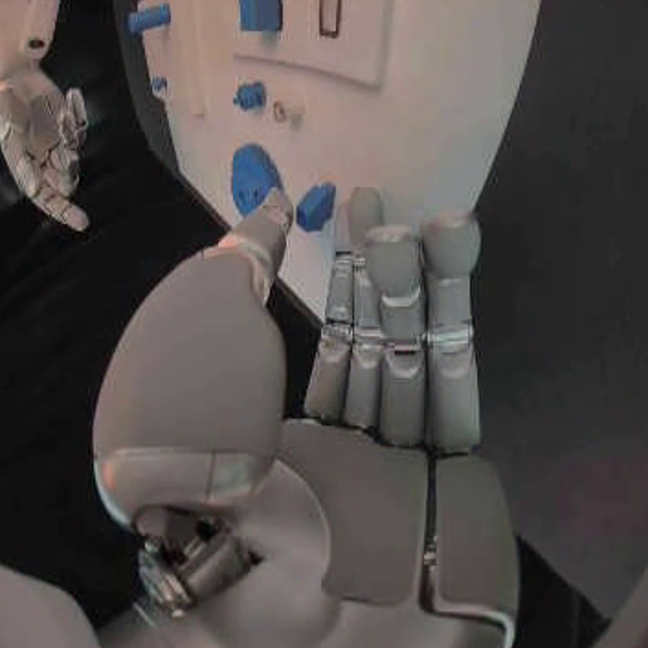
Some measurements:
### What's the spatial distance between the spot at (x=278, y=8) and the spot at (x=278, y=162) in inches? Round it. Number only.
3

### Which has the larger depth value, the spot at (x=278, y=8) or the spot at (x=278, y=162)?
spot at (x=278, y=162)

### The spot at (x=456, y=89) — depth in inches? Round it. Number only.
3

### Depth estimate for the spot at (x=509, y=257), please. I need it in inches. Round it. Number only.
4

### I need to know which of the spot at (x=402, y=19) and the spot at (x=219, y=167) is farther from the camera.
spot at (x=219, y=167)

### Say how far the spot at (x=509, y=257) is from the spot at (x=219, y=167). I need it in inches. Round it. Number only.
10

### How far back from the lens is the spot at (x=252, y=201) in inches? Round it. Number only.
7

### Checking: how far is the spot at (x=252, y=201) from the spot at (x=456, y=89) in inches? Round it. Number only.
6

